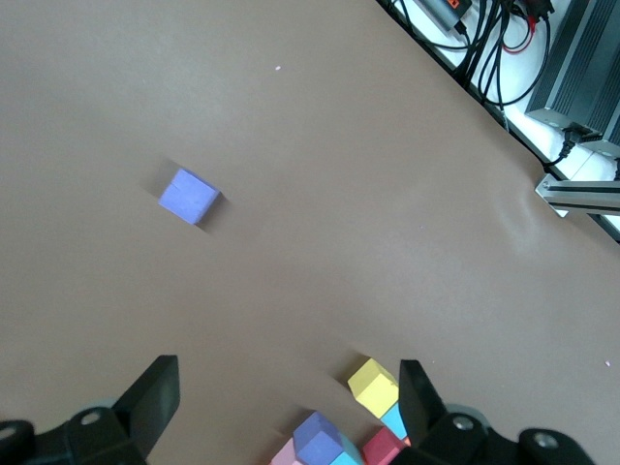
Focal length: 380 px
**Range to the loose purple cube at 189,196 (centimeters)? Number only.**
54.9

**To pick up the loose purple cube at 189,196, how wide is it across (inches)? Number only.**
2.7

